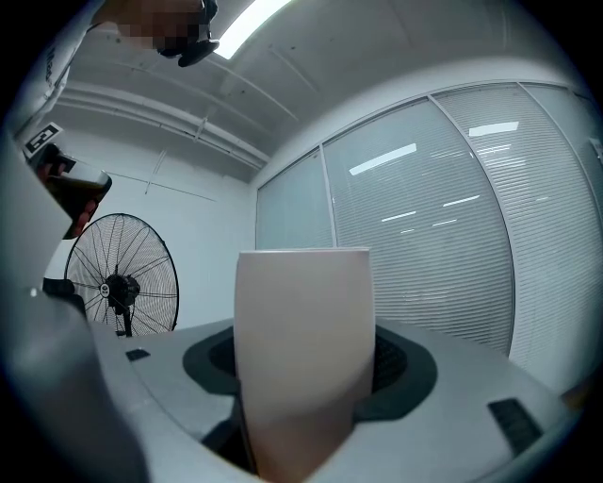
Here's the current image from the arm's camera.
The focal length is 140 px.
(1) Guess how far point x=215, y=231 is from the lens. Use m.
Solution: 1.63 meters
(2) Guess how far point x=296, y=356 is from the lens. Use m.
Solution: 0.06 meters
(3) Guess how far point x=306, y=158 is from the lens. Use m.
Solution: 1.41 meters
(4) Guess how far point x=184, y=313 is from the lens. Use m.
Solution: 1.14 meters
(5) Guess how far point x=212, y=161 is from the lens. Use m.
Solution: 1.77 meters
